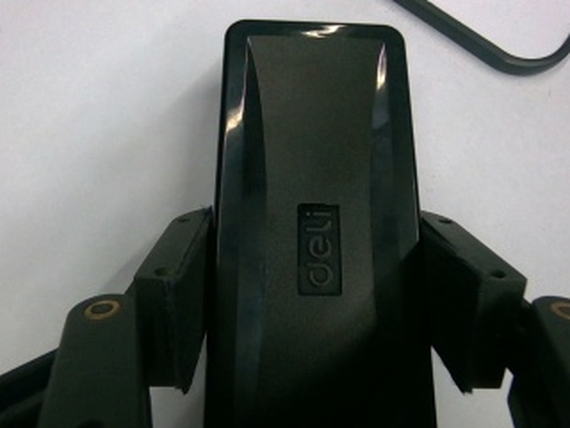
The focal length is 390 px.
How far from the spot at pixel (266, 264) is the black eraser seen at (317, 234)? A rough figure will do. 13 millimeters
depth check: the spot at pixel (27, 179) vs the spot at pixel (266, 264), which is farther the spot at pixel (27, 179)
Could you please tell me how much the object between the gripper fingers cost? The photo can't show its price.
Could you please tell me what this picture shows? A black, rounded rectangular object marked "deli" sits between two dark gripper fingers above a white surface.
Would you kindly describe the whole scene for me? Two dark gripper fingers sit on either side of a black object with a matte middle, glossy edges and the word "deli" on it. The background is a plain, pale surface. Part of a thin, dark, curved item is visible in the top right corner.
Depth reading at the black eraser seen at (317, 234)? A rough figure will do. 82 millimeters
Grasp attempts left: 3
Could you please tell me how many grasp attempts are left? 3 grasp attempts
